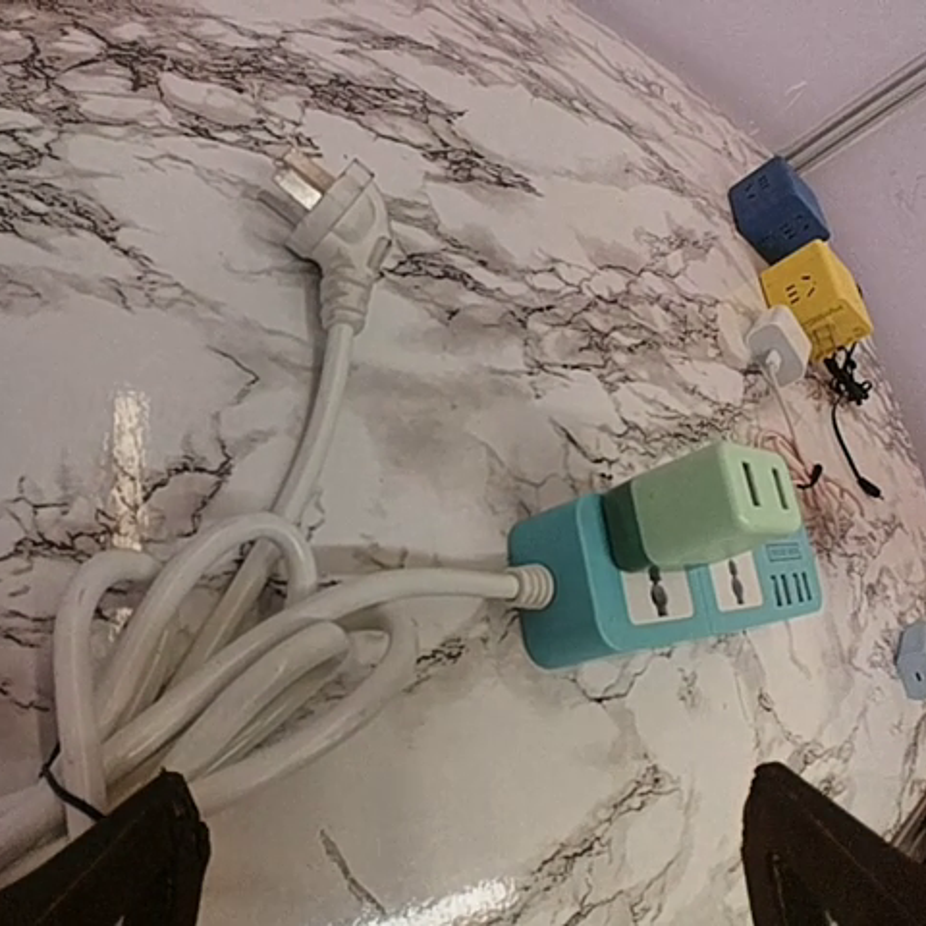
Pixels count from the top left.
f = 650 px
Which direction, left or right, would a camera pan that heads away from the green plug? left
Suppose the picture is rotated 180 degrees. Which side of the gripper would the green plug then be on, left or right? left
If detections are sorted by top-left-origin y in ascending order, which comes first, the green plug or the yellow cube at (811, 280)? the yellow cube
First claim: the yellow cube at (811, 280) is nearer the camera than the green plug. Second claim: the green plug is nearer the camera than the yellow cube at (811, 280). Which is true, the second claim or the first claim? the second claim
